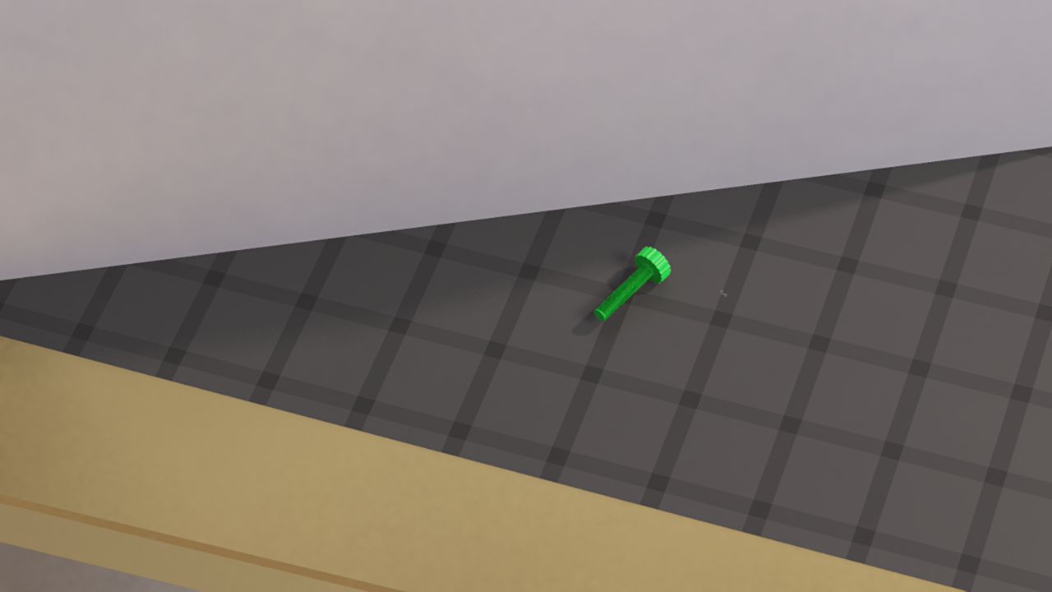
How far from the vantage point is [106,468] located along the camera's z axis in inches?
37.79

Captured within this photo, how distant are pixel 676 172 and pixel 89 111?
19.8cm

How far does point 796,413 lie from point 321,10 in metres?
0.20

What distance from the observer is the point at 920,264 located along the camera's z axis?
0.99m

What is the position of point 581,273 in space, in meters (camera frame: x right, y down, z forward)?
(0.018, -0.008, 0.995)

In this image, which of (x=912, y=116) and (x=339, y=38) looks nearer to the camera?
(x=339, y=38)

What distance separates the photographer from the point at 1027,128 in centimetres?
100.7

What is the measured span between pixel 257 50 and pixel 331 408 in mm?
120

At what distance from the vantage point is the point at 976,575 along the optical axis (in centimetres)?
91.7

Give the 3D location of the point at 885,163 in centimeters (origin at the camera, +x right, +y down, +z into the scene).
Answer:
(12.2, -4.5, 101.3)

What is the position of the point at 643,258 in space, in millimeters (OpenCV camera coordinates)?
(39, -12, 985)

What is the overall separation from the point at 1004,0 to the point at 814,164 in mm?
93

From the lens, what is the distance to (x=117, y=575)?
6.165 feet

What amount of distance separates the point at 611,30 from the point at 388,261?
118 millimetres

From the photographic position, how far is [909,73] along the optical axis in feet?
3.21

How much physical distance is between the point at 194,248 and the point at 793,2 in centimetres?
22.0

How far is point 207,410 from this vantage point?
3.186 feet

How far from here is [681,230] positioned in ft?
3.29

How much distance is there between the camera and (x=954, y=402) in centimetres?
95.6
